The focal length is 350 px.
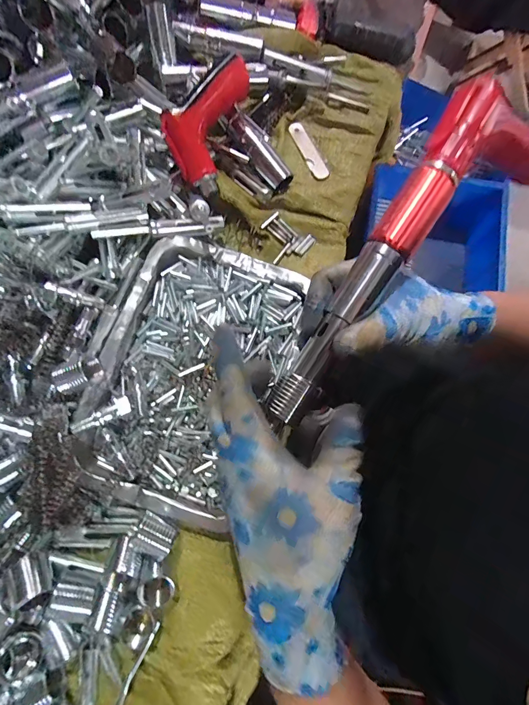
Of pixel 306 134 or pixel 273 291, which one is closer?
pixel 273 291

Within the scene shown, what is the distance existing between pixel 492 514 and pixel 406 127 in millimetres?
1149

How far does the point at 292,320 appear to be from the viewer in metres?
0.354

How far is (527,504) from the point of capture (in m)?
0.343

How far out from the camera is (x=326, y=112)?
42.9 centimetres

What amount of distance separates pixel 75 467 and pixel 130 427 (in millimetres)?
55

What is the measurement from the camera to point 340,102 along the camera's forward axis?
431mm

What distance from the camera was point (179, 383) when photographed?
1.129 ft

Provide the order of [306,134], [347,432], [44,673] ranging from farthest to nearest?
[306,134] > [44,673] > [347,432]

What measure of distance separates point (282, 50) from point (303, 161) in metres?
0.146

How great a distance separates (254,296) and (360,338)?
0.158 metres

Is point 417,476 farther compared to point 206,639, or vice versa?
point 417,476

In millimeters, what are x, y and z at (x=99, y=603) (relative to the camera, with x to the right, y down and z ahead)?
(-136, 206, 285)

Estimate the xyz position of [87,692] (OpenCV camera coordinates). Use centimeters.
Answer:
(-14.5, 27.9, 28.5)

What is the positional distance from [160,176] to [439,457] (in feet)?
1.440

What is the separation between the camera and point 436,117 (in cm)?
107.6

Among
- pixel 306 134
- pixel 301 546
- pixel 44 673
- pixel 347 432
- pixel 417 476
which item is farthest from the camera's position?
pixel 306 134

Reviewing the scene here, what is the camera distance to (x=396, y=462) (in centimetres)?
39.6

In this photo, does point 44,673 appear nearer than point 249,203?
Yes

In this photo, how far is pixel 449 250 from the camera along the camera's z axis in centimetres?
90.7

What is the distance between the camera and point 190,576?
312 millimetres

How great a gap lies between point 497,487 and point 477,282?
0.712 meters

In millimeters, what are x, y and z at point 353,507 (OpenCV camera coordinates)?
(49, 86, 193)
